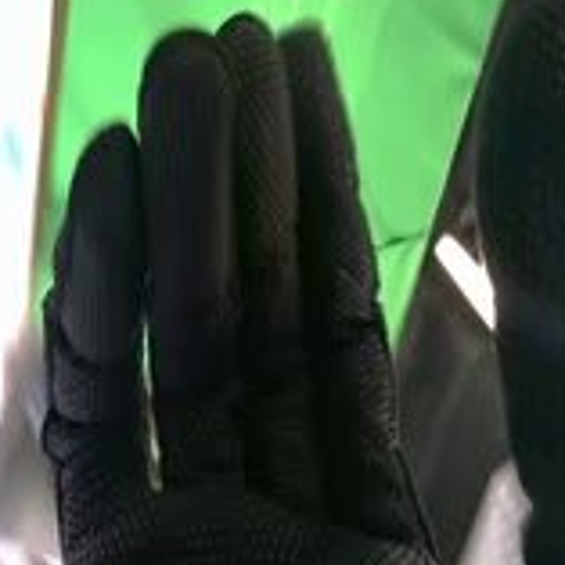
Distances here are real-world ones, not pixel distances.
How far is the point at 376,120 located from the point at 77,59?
917 millimetres

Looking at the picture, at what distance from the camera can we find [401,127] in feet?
4.294

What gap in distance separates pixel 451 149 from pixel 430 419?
1489 millimetres

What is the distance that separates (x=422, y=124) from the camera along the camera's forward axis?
4.314 feet

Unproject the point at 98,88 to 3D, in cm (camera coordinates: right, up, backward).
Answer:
(-56.0, 33.4, -118.5)

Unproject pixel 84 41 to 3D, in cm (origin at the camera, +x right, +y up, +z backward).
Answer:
(-58.5, 40.1, -114.1)

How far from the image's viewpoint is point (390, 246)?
54.88 inches

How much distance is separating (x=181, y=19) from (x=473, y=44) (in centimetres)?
88.9

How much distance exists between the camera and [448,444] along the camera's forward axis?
251.6 cm

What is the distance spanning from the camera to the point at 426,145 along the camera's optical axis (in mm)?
1333

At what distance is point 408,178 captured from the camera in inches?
53.08

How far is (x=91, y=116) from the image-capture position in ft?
3.943

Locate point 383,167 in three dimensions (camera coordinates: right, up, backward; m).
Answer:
(0.319, 0.209, -1.329)

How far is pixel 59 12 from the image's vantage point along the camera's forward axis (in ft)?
1.209

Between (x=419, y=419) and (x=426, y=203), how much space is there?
4.888ft

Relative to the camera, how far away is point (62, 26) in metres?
0.381
